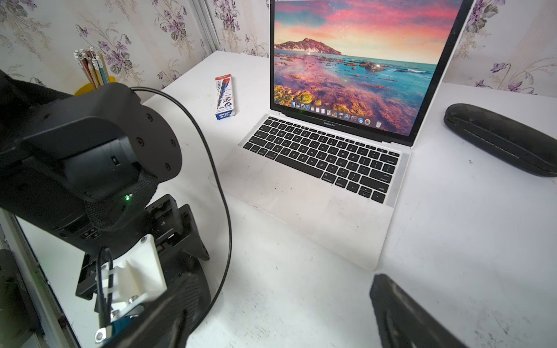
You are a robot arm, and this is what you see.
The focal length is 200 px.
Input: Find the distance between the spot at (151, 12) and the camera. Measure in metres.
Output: 0.609 m
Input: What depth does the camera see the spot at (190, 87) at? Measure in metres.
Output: 0.625 m
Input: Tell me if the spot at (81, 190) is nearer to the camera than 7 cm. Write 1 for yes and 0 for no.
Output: 0
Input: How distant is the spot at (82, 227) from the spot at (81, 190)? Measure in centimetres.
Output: 3.9 cm
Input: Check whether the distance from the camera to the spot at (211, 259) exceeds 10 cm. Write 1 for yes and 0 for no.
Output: 1
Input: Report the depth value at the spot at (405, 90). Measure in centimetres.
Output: 30.4 cm
